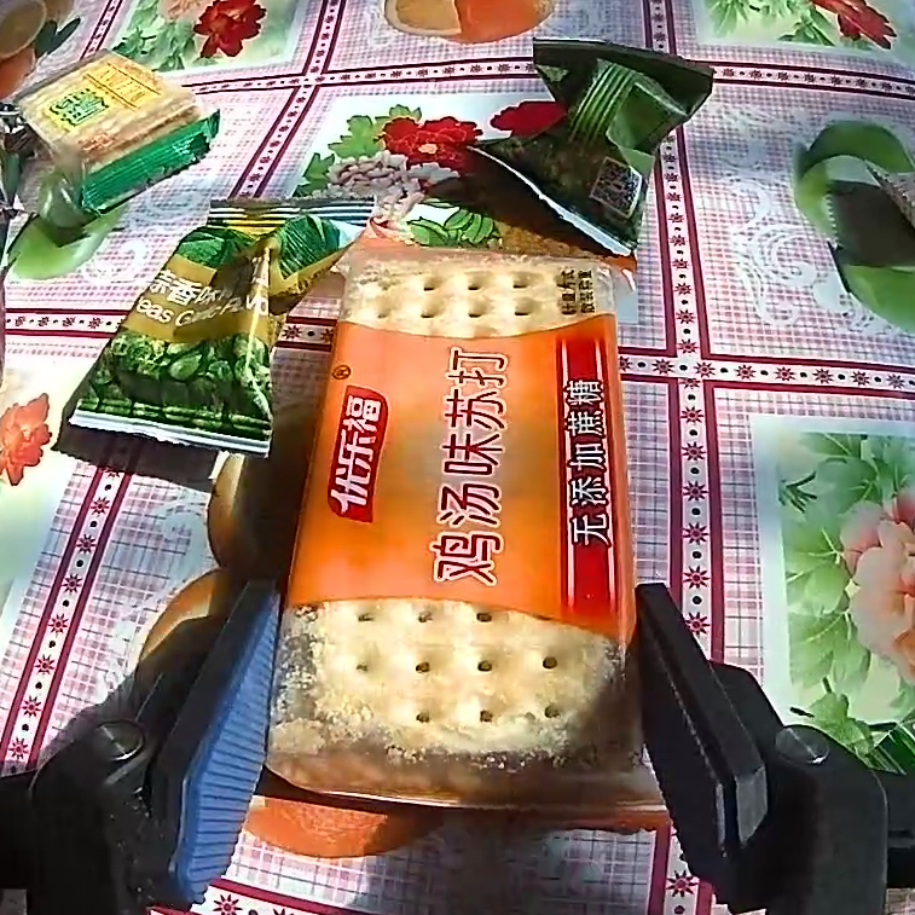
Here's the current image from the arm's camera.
<question>If the image is read out row by row starting from the top, is the dark green packet @ <586, 167> reached after the orange cracker pack?</question>
<answer>no</answer>
<question>In a re-render with exponential distance fog, which would show weaker contrast, the orange cracker pack or the dark green packet @ <586, 167>?</question>
<answer>the dark green packet</answer>
<question>Using the usual image convention with the origin at the top-left corner, which has a smaller row index: the orange cracker pack or the dark green packet @ <586, 167>?</question>
<answer>the dark green packet</answer>
<question>First claim: the dark green packet @ <586, 167> is closer to the camera than the orange cracker pack. Second claim: the orange cracker pack is closer to the camera than the dark green packet @ <586, 167>. Which should be rejected, the first claim or the second claim?</question>
<answer>the first claim</answer>
